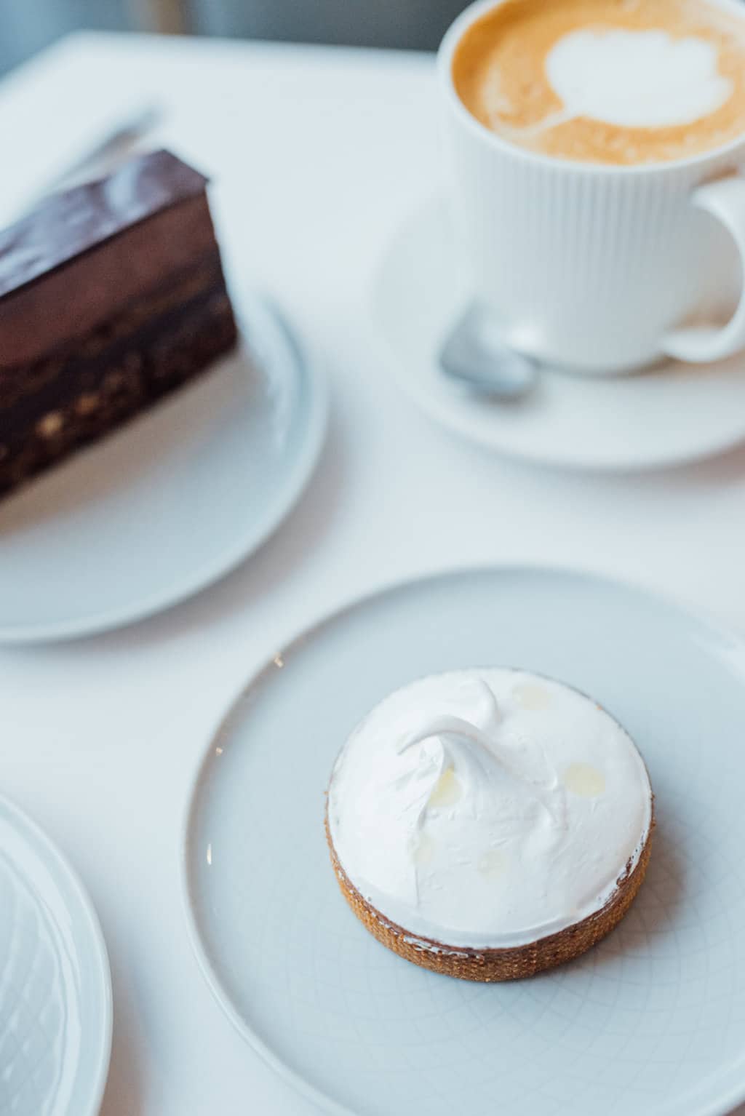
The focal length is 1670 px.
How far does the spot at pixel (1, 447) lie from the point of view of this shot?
0.507 m
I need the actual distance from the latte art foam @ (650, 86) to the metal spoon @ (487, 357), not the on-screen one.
0.093 m
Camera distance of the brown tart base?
0.385 m
